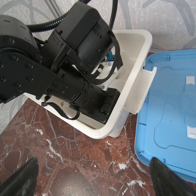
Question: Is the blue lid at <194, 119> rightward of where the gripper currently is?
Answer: yes

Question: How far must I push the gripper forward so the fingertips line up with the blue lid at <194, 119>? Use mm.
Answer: 159 mm

